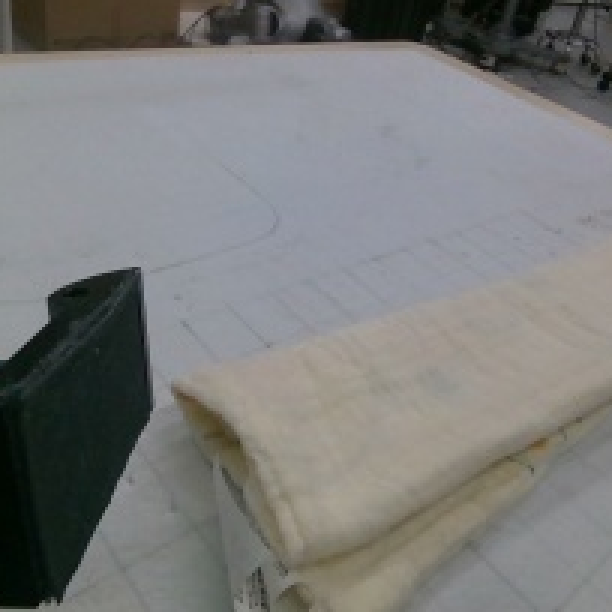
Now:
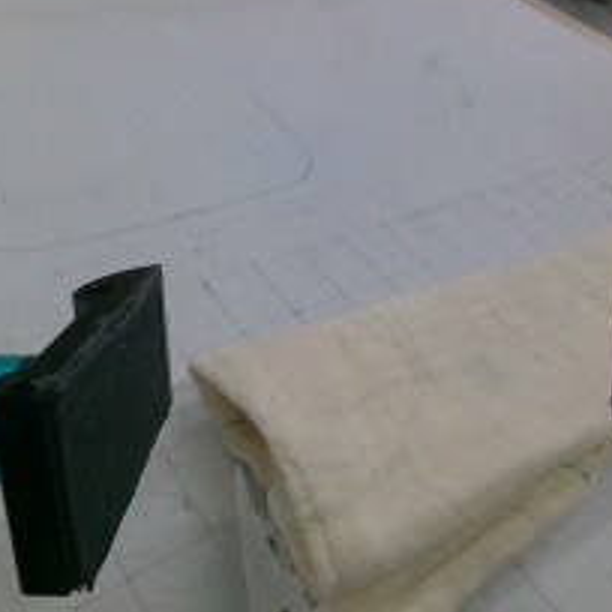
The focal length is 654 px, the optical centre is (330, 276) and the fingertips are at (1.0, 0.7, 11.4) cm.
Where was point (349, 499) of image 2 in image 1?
[315, 485]
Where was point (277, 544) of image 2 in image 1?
[252, 527]
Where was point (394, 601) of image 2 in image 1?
[358, 574]
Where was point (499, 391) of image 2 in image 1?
[448, 397]
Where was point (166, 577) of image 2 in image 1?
[157, 566]
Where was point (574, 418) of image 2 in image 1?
[515, 416]
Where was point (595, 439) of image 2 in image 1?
[536, 434]
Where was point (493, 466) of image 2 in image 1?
[442, 456]
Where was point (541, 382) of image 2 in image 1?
[486, 388]
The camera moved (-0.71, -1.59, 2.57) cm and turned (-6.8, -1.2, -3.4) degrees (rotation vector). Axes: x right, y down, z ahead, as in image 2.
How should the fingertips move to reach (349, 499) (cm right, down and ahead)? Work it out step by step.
In image 1: (315, 485)
Lens distortion: small
Corrected for the turn = (315, 485) rotated by (6.8, 1.2, 3.4) degrees = (319, 401)
Parallax in y = 401 - 499 = -98 px
Pixels from centre = 401 - 276 = 125 px
Depth = (focal length * move down - pixels from centre * move ahead) / parallax = (654 * (-1.59) - 125 * 2.57) / (-98) = (-1039.86 - 321.25) / (-98) = -1361.11 / (-98) = 13.9 cm
Right of the camera = (x - centre x) * depth / focal length = (349 - 330) * 13.9 / 654 = 0.4 cm
Down from the camera = (y - centre y) * depth / focal length = (499 - 276) * 13.9 / 654 = 4.7 cm
Offset = (right, down, depth) - fingertips = (0.4, 4.7, 13.9) - (1.0, 0.7, 11.4) = (-0.6, 4.0, 2.5) cm
Would closing now pinch that exact spot? no
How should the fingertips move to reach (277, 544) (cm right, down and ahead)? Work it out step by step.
In image 1: (252, 527)
Lens distortion: small
Corrected for the turn = (252, 527) rotated by (6.8, 1.2, 3.4) degrees = (257, 437)
Parallax in y = 437 - 544 = -107 px
Pixels from centre = 437 - 276 = 161 px
Depth = (focal length * move down - pixels from centre * move ahead) / parallax = (654 * (-1.59) - 161 * 2.57) / (-107) = (-1039.86 - 413.77) / (-107) = -1453.63 / (-107) = 13.6 cm
Right of the camera = (x - centre x) * depth / focal length = (277 - 330) * 13.6 / 654 = -1.1 cm
Down from the camera = (y - centre y) * depth / focal length = (544 - 276) * 13.6 / 654 = 5.6 cm
Offset = (right, down, depth) - fingertips = (-1.1, 5.6, 13.6) - (1.0, 0.7, 11.4) = (-2.1, 4.9, 2.2) cm
Would closing now pinch that exact spot? no
